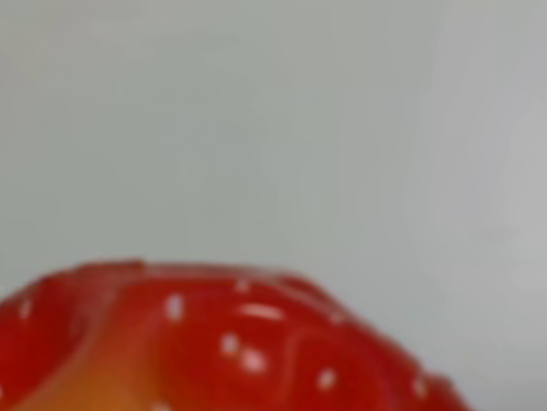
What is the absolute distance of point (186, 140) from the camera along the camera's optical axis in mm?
252

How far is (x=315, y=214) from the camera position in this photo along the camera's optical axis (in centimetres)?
24.4

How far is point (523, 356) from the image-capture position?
0.23 meters

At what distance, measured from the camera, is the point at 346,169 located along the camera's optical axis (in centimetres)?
24.7

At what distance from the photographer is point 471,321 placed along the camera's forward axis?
23.5 centimetres

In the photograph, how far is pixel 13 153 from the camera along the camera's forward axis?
0.830 ft

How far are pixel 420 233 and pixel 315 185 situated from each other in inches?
0.88

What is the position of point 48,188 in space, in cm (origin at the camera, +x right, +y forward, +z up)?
(-4.5, 25.0, 0.4)

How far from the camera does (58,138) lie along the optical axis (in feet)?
0.83

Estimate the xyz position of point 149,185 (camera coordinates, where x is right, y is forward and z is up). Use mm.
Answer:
(-25, 249, 4)

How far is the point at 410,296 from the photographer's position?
237mm

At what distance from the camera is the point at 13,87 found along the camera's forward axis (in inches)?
10.17

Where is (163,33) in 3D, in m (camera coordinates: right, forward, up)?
(-0.023, 0.260, 0.035)
